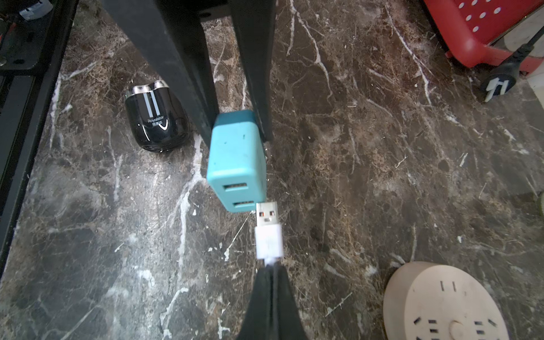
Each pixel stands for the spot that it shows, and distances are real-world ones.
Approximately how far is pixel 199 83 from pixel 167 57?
0.018 m

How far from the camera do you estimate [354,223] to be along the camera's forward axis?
21.5 cm

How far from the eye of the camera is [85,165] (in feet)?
0.660

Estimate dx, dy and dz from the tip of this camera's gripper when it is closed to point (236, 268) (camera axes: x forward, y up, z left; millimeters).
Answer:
(93, -41, 35)

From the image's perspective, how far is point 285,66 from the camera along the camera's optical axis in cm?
27.2

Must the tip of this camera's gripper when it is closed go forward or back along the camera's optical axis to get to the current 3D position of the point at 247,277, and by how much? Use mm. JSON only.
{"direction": "forward", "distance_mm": 92}

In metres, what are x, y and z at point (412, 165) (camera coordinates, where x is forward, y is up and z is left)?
(0.248, 0.004, -0.183)

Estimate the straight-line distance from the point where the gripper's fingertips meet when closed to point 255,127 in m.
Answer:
0.073

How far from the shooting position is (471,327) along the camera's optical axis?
16.9cm

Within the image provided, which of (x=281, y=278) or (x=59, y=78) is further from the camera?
(x=59, y=78)

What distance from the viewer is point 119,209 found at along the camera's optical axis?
192 mm

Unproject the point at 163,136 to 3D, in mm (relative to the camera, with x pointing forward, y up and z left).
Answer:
(193, 31, 109)

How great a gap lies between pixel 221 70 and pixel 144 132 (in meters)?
0.127

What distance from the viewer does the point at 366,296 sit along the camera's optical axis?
194 mm

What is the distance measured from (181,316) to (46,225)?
0.154 m

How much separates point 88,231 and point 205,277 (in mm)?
121

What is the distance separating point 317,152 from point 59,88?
315mm

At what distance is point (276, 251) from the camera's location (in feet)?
0.321

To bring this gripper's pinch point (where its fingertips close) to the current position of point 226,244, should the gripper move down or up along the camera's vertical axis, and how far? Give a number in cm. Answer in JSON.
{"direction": "down", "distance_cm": 2.1}

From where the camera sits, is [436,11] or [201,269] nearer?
[201,269]

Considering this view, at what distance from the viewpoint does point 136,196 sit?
19.8 cm

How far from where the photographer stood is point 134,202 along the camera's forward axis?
0.196 metres

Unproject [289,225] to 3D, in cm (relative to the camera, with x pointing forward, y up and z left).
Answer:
(20.7, -5.7, -2.0)

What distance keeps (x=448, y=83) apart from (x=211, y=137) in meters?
0.384

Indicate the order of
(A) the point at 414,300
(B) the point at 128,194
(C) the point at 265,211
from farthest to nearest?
(B) the point at 128,194 > (A) the point at 414,300 > (C) the point at 265,211

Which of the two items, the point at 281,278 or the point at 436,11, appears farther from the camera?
the point at 436,11

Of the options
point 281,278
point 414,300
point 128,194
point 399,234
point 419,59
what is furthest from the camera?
point 419,59
